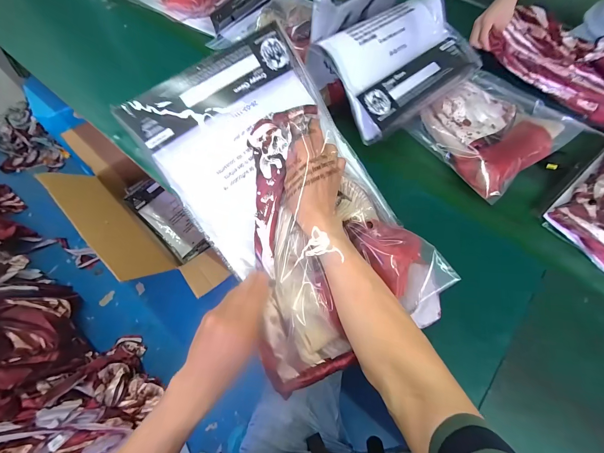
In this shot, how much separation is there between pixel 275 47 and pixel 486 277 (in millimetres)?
530

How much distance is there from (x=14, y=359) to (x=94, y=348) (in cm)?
25.3

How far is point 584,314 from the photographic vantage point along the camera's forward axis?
42.6 cm

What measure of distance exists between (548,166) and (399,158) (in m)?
0.318

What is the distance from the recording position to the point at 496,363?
16.26 inches

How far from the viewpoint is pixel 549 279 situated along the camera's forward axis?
460 millimetres

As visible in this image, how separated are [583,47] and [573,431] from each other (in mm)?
925

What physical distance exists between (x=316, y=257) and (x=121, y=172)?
3.750ft

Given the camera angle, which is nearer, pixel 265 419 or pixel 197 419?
pixel 197 419

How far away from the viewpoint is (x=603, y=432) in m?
0.369

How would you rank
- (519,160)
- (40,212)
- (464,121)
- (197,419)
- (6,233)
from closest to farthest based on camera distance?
(197,419) → (519,160) → (464,121) → (6,233) → (40,212)

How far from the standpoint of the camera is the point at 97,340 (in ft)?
3.541

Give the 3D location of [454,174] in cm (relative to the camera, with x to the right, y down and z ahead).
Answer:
(30.2, -10.3, 52.2)

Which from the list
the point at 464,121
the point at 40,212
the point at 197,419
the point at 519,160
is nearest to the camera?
the point at 197,419

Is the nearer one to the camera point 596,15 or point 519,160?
point 519,160

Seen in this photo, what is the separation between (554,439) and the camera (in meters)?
0.377

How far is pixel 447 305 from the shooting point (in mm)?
463

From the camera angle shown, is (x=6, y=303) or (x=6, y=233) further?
(x=6, y=233)

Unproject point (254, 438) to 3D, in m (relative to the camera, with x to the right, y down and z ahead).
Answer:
(-0.090, 0.402, 0.499)

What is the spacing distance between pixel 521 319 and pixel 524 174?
1.029ft

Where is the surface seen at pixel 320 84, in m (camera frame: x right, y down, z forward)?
(0.043, -0.332, 0.615)

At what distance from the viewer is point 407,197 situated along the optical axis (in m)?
0.547

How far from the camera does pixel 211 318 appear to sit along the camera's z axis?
311 mm
